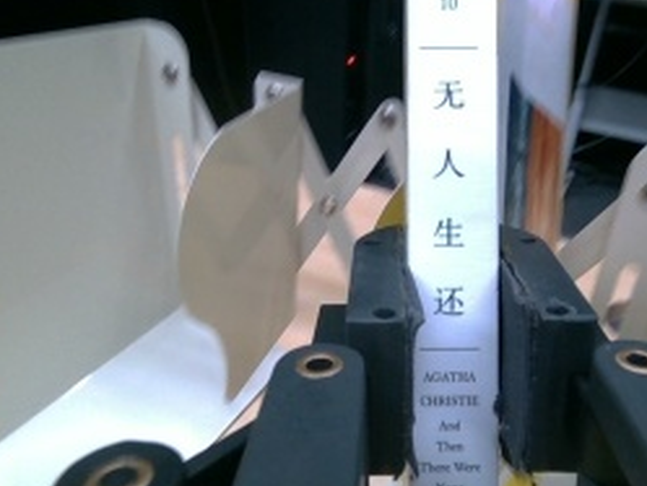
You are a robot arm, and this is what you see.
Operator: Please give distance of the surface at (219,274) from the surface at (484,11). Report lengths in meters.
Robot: As the crow flies, the surface at (219,274) to the surface at (484,11) is 0.207 metres.
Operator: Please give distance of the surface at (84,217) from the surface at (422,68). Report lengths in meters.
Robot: As the crow flies, the surface at (84,217) to the surface at (422,68) is 0.242 metres.
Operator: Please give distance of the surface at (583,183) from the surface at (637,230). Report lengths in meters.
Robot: As the crow flies, the surface at (583,183) to the surface at (637,230) is 1.986 metres.
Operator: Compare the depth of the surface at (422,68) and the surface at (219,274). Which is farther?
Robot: When the surface at (422,68) and the surface at (219,274) are compared by camera distance, the farther is the surface at (219,274).
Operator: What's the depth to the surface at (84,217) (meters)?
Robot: The estimated depth of the surface at (84,217) from the camera is 0.287 metres.
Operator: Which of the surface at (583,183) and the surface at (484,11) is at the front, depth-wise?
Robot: Comparing how far the surface at (583,183) and the surface at (484,11) are from the camera, the nearer is the surface at (484,11).
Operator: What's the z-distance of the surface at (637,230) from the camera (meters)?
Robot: Looking through the camera, the surface at (637,230) is about 0.194 metres away.
